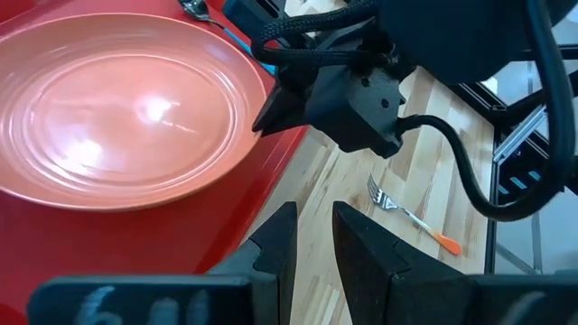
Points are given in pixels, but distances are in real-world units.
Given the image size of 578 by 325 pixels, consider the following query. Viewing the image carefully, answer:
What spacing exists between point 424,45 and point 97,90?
27.0 centimetres

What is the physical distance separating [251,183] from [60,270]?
19.3cm

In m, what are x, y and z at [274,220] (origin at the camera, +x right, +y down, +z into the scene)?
(-0.005, 0.017, 0.088)

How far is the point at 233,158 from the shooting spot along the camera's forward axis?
247 mm

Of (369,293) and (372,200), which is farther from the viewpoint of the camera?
(372,200)

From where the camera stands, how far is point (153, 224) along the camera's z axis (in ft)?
0.95

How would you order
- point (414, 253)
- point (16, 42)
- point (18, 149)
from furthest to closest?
point (16, 42) → point (18, 149) → point (414, 253)

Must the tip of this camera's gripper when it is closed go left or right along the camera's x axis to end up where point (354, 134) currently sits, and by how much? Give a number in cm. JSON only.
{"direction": "right", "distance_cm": 2.9}

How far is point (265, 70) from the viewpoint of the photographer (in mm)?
428

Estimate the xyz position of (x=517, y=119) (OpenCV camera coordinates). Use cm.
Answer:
(49.1, -9.9, 62.9)

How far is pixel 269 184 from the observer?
0.34m

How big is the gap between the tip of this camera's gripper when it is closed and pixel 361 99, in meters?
0.09

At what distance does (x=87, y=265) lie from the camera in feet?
0.83

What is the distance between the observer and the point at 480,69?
0.384 feet

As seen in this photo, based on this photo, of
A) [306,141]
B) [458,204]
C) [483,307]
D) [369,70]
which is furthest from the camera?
[458,204]

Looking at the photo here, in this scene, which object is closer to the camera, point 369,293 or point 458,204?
point 369,293

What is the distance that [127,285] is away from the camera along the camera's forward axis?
0.116ft

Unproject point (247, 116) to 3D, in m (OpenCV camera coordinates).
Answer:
(-0.042, -0.047, 0.280)

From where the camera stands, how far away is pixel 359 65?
171 mm

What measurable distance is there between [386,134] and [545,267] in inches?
103.29

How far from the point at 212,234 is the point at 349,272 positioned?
24.9 cm

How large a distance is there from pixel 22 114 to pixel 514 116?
80.8 centimetres

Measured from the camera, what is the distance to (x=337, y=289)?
0.34 metres

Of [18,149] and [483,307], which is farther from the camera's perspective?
[18,149]

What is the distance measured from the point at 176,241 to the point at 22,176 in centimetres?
13.3

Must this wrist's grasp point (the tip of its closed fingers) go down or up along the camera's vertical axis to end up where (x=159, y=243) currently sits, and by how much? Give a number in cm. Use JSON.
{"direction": "down", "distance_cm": 5.7}

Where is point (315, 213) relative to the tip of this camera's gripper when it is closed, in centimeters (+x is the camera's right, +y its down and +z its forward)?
(2.1, 4.3, 26.4)
